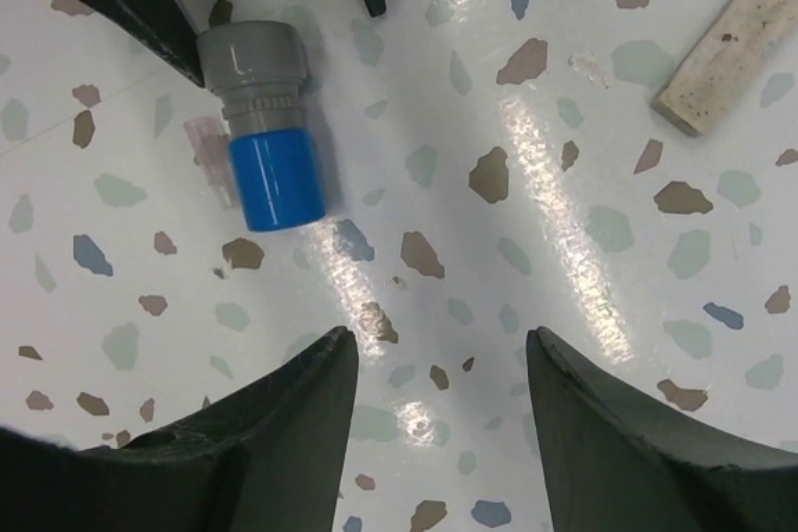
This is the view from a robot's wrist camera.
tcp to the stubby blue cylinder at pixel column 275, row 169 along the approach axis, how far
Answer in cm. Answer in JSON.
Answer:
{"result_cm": 5.5}
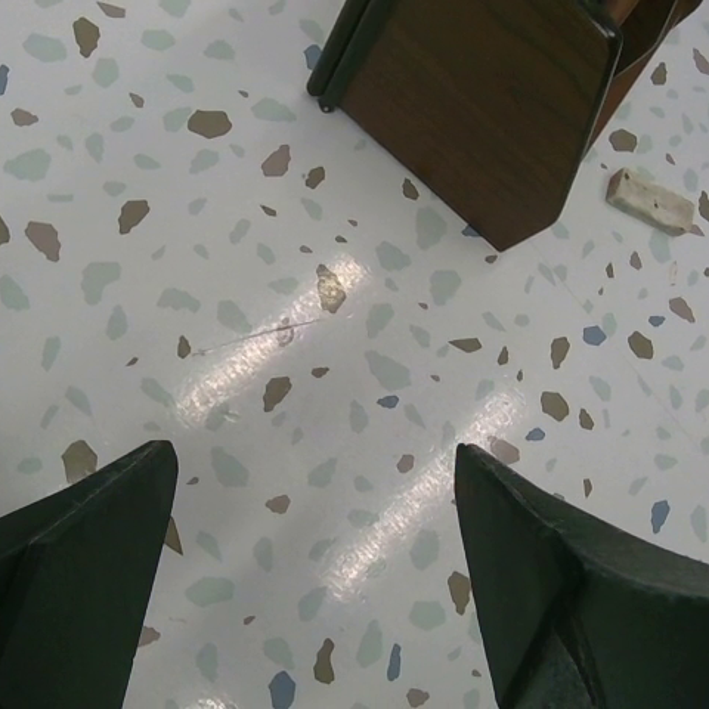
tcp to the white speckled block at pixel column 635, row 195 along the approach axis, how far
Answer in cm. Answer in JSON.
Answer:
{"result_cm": 21.6}
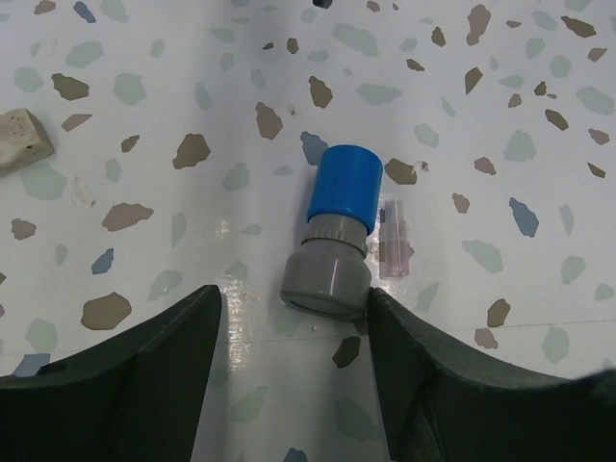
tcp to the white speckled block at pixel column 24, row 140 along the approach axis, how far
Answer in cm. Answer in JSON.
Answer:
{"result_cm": 5.3}
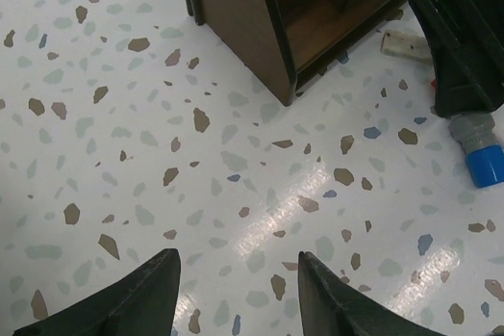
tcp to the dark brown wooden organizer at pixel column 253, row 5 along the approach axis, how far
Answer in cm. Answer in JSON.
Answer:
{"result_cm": 19.7}
